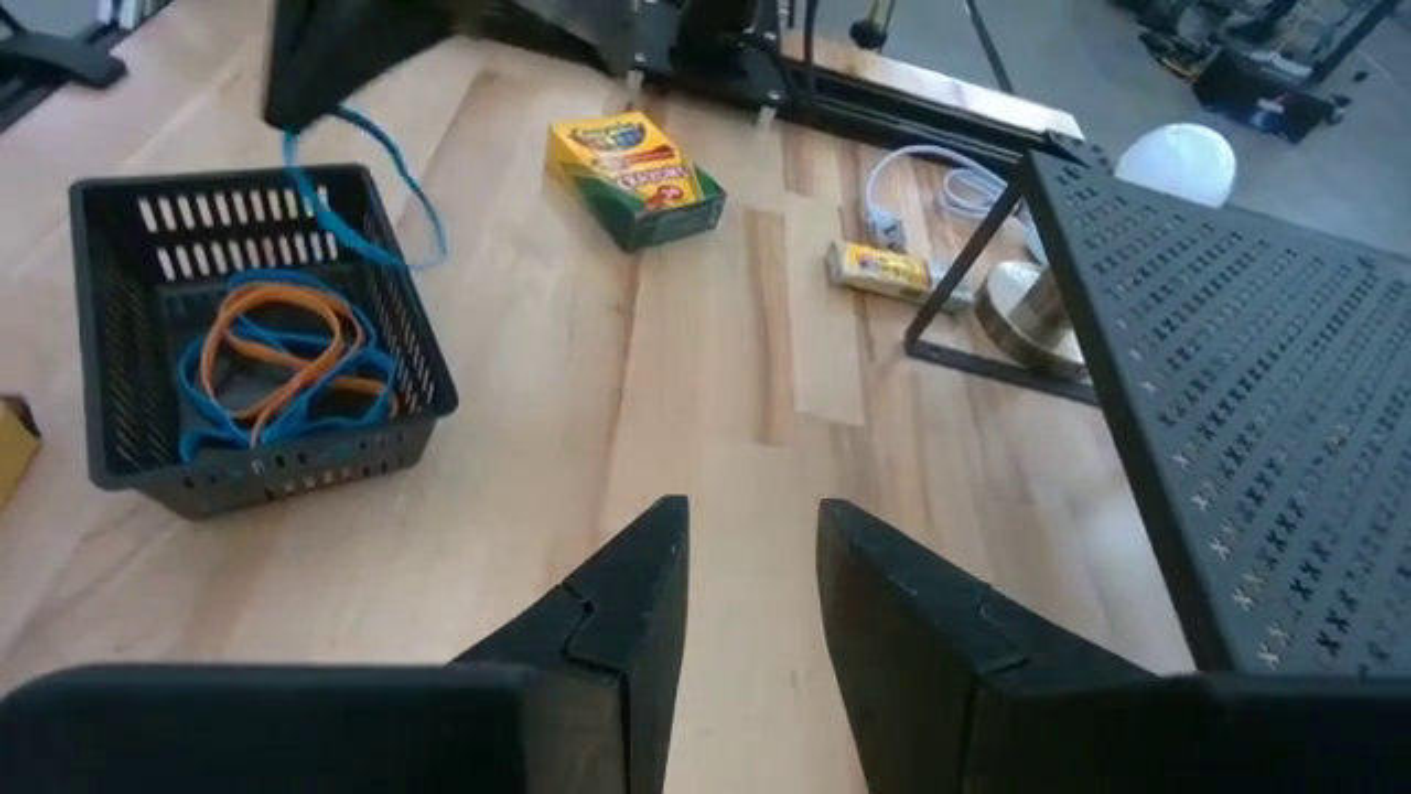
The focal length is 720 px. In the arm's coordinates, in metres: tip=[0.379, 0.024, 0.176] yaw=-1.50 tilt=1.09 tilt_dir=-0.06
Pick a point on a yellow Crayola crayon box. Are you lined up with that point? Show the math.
Yellow Crayola crayon box: pixel (653, 197)
Where the gripper would land if it went straight down: below the picture
Error right in the picture: about 0.000 m
Error up in the picture: about 0.313 m
Picture right, in the arm's axes = (cos(yaw), sin(yaw)) = (cos(-1.50), sin(-1.50)) = (0.071, -0.997)
Picture up, in the arm's axes = (-sin(yaw), cos(yaw)) = (0.997, 0.071)
Move = error right * picture right + error up * picture up = 0.000 * (0.071, -0.997) + 0.313 * (0.997, 0.071) = (0.312, 0.022) m
Goal = tip + move = (0.379, 0.024) + (0.312, 0.022) = (0.691, 0.046) m
Distance to move = sqrt(0.312^2 + 0.022^2) = 0.313 m
Lined up (within 0.02 m)? 0.313 >= 0.02, so no
